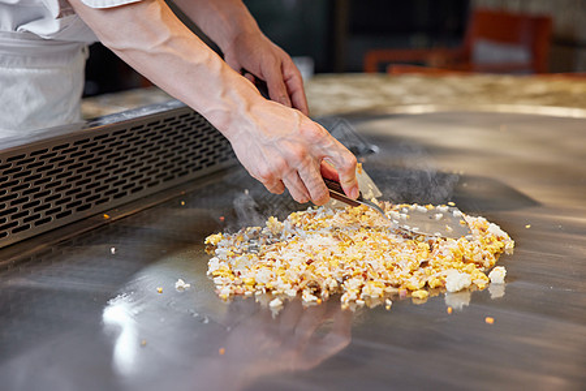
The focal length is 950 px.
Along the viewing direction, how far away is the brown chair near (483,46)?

287cm or so.

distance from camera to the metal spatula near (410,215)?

The metal spatula near (410,215) sits about 107cm away.

